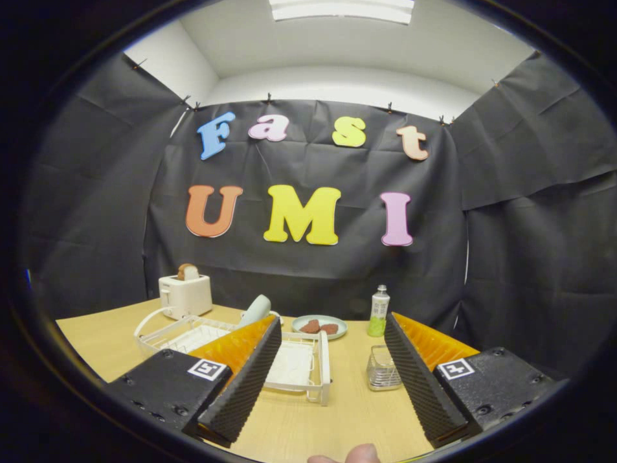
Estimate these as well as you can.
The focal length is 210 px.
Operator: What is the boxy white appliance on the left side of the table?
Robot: A toaster
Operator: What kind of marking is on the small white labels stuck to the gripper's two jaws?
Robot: Black square marker patterns
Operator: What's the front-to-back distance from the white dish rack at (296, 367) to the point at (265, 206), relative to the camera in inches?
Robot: 23.7 inches
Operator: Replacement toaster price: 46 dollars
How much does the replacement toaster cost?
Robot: 46 dollars
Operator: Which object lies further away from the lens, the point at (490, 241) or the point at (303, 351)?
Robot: The point at (490, 241)
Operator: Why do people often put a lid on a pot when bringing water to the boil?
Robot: A lid traps heat, so the water boils sooner and less energy is wasted.
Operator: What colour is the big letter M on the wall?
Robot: Yellow
